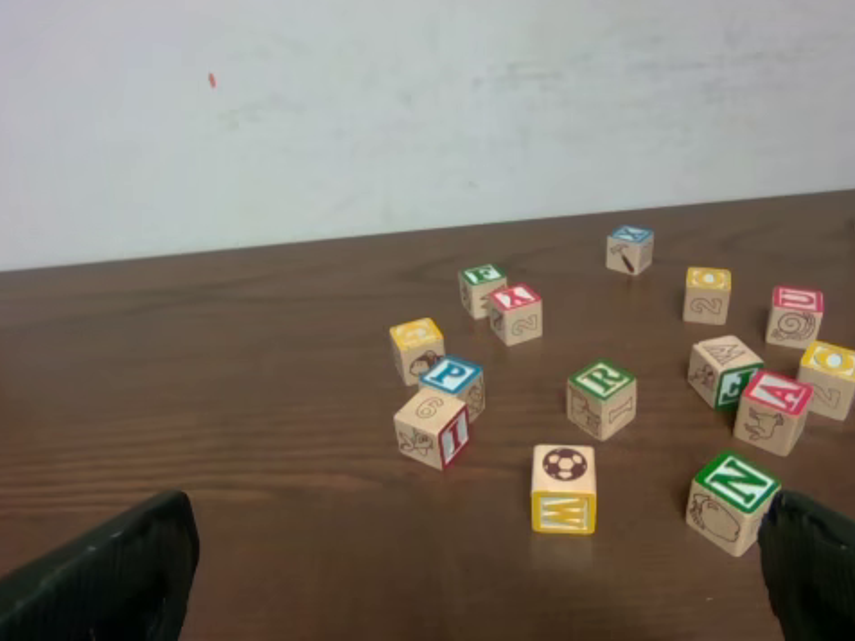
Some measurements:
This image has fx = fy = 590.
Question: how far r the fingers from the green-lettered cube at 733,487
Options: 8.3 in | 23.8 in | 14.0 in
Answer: 8.3 in

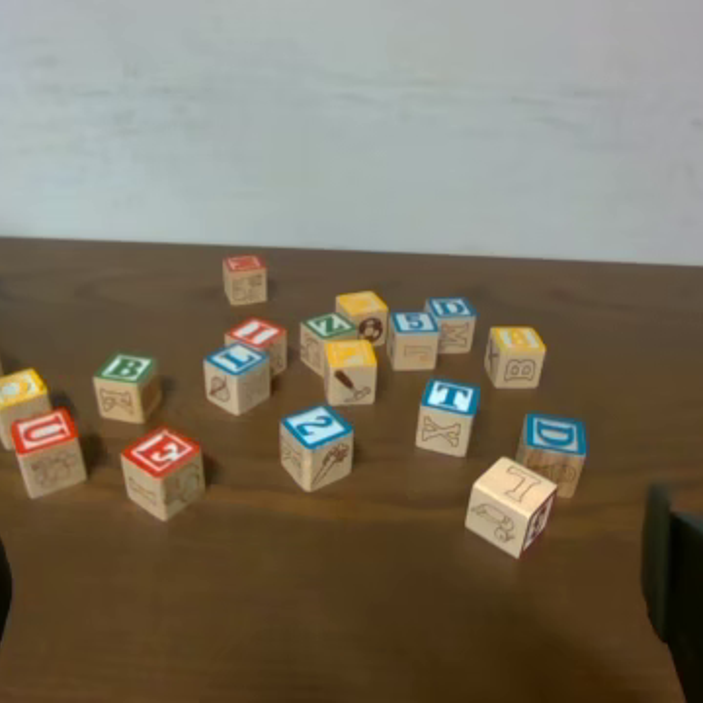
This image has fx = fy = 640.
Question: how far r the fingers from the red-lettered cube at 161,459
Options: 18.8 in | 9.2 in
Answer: 9.2 in

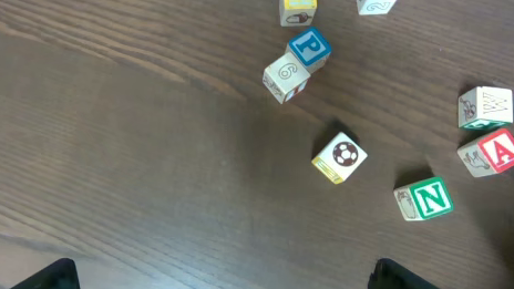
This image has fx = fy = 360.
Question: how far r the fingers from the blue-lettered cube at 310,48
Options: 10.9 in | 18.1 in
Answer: 10.9 in

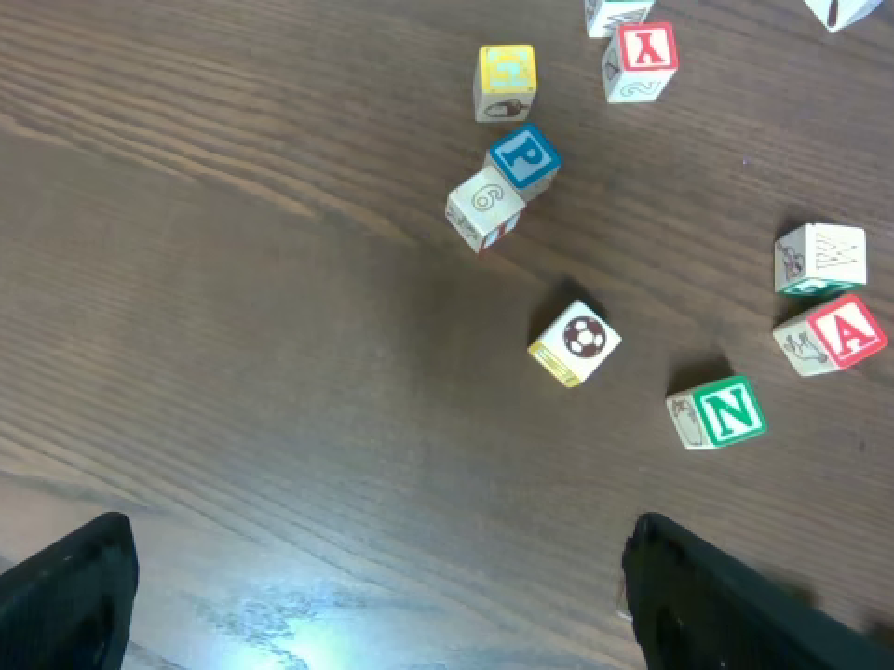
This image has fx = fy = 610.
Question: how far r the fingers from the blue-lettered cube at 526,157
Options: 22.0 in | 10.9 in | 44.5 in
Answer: 10.9 in

